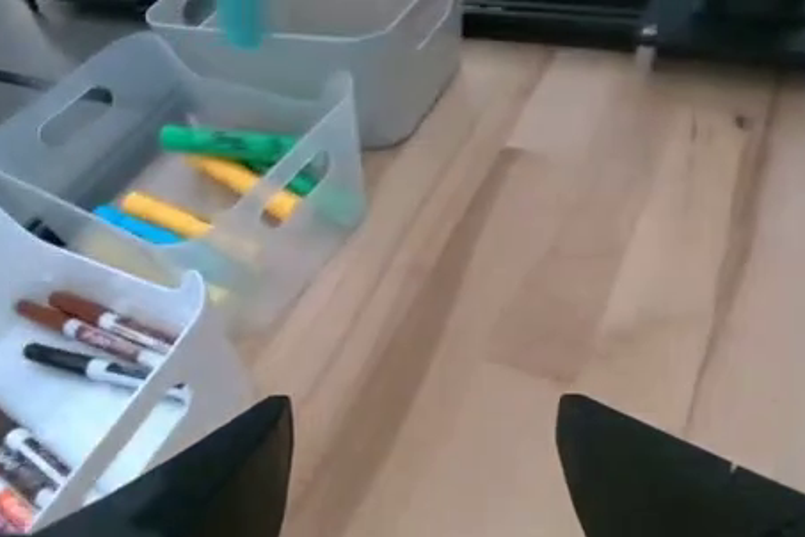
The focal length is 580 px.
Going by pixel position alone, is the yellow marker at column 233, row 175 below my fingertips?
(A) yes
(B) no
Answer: B
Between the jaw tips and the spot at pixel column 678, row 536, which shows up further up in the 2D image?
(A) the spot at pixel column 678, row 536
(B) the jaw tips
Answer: B
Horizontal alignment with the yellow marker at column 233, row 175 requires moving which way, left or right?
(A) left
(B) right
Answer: A
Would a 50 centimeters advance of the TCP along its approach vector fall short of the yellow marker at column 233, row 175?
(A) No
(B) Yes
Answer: A
